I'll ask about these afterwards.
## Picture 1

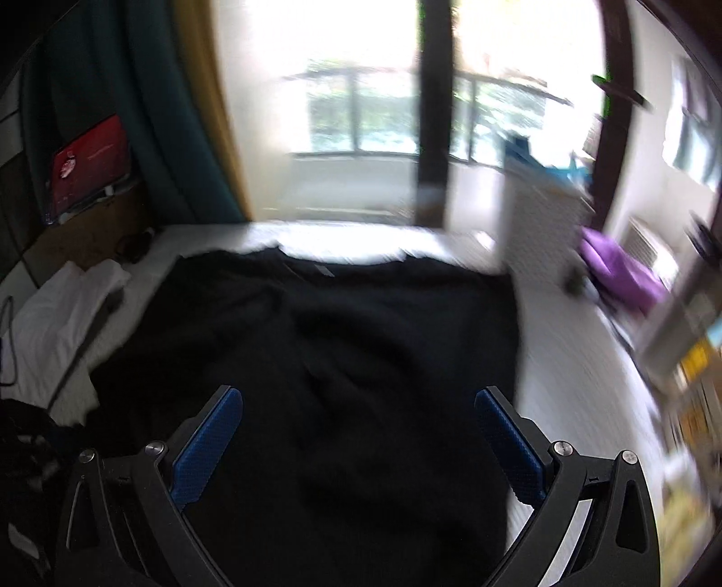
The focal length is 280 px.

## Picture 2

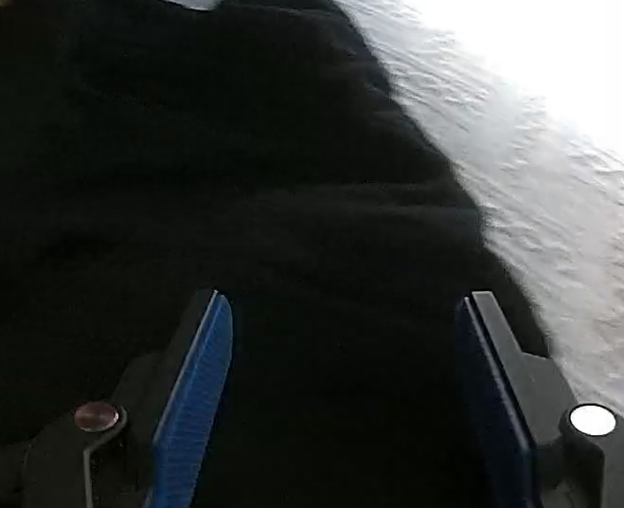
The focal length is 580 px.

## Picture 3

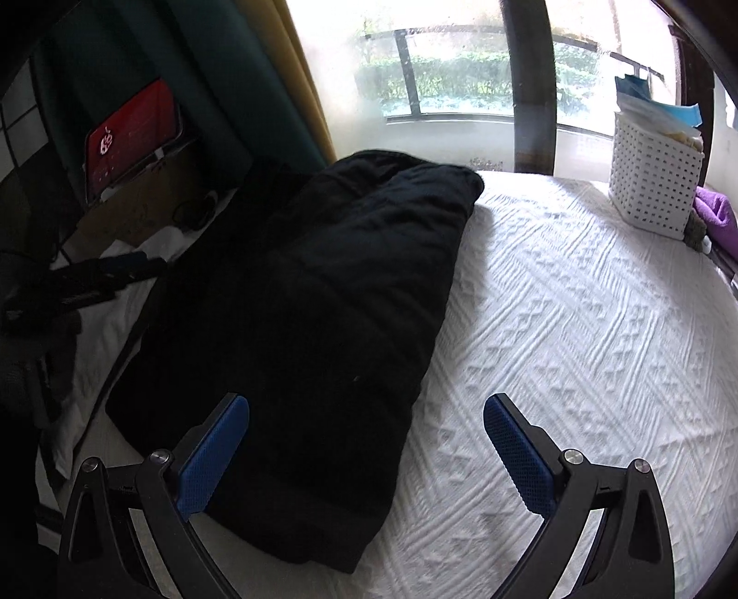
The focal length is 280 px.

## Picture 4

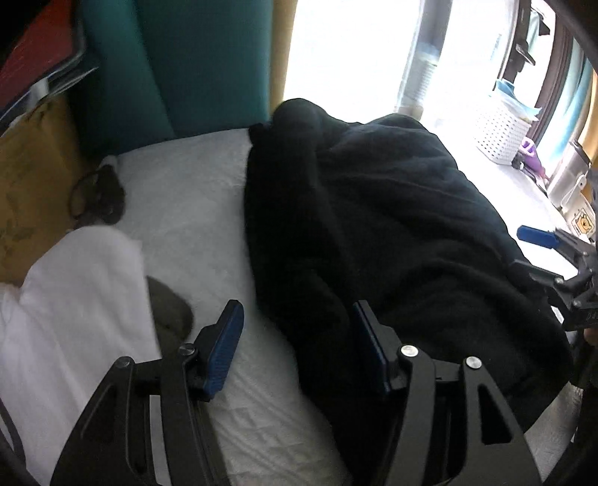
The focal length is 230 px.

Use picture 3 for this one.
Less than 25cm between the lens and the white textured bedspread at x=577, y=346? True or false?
true

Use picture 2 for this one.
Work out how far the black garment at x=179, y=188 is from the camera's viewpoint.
approx. 20.2cm

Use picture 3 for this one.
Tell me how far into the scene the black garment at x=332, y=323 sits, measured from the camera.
approx. 15.8cm

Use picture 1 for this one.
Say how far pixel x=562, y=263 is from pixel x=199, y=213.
approx. 60.3cm

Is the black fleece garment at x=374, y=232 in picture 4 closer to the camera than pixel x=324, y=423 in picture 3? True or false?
false

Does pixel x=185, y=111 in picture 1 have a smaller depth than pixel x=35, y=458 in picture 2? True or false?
false

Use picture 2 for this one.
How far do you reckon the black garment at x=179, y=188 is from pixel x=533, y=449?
approx. 15.8cm

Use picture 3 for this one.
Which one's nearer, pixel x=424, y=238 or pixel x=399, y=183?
pixel x=424, y=238

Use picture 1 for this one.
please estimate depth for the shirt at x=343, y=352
approx. 25.0cm

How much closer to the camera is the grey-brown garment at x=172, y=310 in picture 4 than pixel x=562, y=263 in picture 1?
14.1cm

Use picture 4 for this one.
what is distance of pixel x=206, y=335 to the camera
approx. 8.6cm

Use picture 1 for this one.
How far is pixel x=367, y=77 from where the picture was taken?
approx. 32.8cm

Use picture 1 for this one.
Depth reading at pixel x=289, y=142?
approx. 42.4cm

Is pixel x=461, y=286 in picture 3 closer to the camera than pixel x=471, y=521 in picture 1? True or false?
false

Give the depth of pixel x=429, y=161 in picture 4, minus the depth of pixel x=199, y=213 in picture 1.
-27.7cm

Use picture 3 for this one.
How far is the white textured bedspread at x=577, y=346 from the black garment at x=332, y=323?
approx. 16.0cm

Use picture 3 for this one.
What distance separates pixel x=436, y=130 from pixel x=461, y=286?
approx. 35.2cm

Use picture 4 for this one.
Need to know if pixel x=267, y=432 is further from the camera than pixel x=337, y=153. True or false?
false

